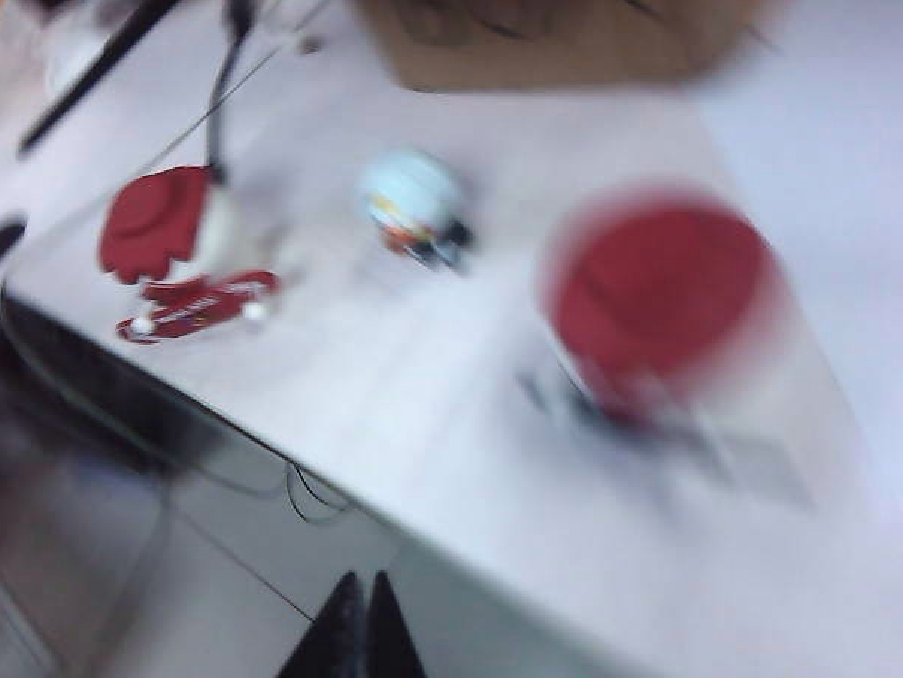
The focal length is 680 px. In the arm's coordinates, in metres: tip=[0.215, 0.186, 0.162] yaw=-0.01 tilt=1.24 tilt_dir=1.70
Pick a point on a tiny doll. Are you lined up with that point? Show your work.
Tiny doll: at (418, 208)
Spot straight below the gripper: below the image
Gap right in the image ≈ -0.037 m
Gap up in the image ≈ 0.180 m
Image right, in the arm's axes = (cos(yaw), sin(yaw)) = (cos(-0.01), sin(-0.01)) = (1.000, -0.010)
Image up, in the arm's axes = (-sin(yaw), cos(yaw)) = (0.010, 1.000)
Move = gap right × image right + gap up × image up = -0.037 × (1.000, -0.010) + 0.180 × (0.010, 1.000) = (-0.035, 0.180) m
Goal = tip + move = (0.215, 0.186) + (-0.035, 0.180) = (0.180, 0.366) m
Distance to move = √((-0.035)² + 0.180²) = 0.183 m
Lined up (within 0.02 m)? 0.183 ≥ 0.02, so no
